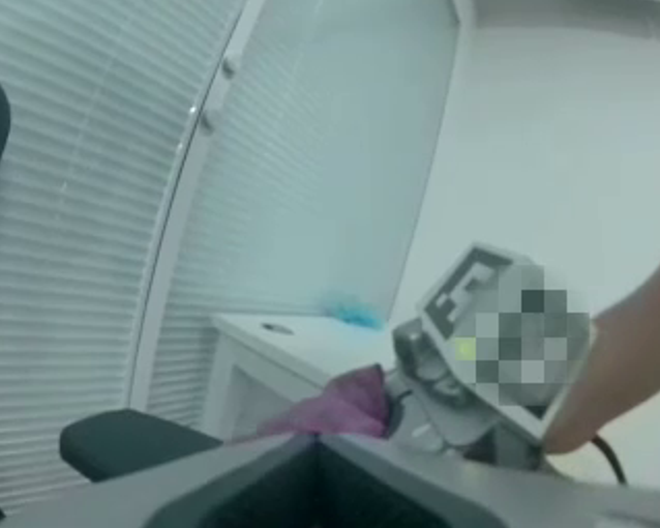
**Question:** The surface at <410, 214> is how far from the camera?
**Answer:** ~133.6 centimeters

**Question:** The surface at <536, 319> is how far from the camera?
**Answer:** ~12.8 centimeters

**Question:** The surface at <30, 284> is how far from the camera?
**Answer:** ~31.9 centimeters

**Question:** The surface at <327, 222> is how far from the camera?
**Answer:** ~85.8 centimeters

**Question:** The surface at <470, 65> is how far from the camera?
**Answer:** ~155.6 centimeters

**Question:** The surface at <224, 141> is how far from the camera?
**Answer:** ~53.9 centimeters

